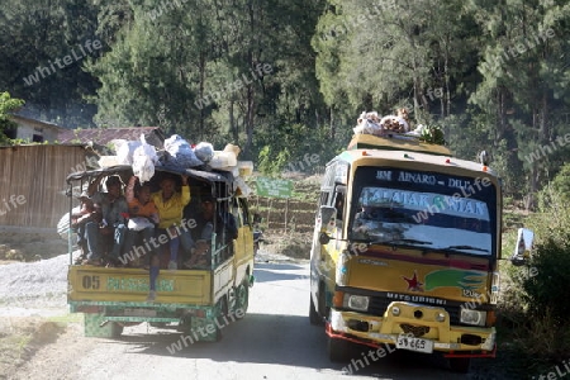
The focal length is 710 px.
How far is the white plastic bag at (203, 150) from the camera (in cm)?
1021.5
